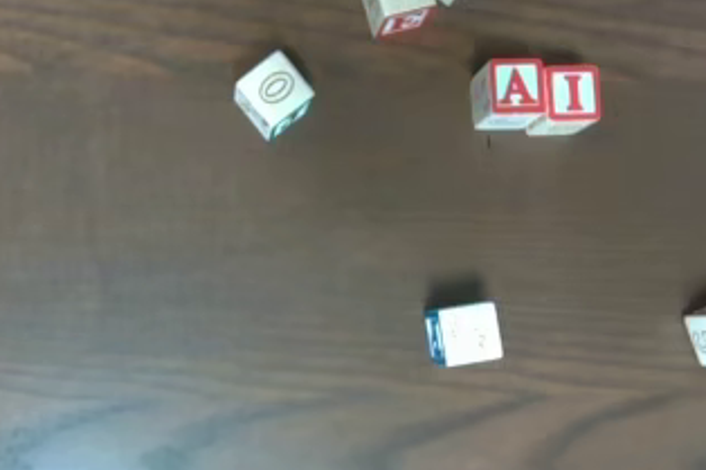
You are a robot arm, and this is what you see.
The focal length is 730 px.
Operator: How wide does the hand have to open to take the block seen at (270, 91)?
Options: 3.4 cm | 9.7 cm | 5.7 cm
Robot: 3.4 cm
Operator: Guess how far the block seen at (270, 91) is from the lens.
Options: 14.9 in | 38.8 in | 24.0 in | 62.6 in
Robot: 14.9 in
